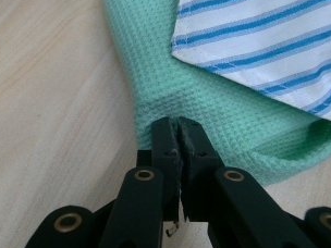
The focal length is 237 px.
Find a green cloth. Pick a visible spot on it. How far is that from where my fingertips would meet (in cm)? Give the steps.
Where the fingertips would meet: at (173, 138), depth ≈ 11.4 cm
Green cloth: at (206, 101), depth ≈ 9.7 cm
Forward = object depth − fingertip depth = 9.7 − 11.4 = -1.7 cm
Right of the fingertips ≈ 1.2 cm
Down from the fingertips ≈ -1.6 cm
Distance = √(forward² + right² + down²) = √((-1.7)² + 1.2² + (-1.6)²) = 2.6 cm
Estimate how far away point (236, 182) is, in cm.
6.7
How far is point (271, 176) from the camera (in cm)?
9.5
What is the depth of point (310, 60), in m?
0.102
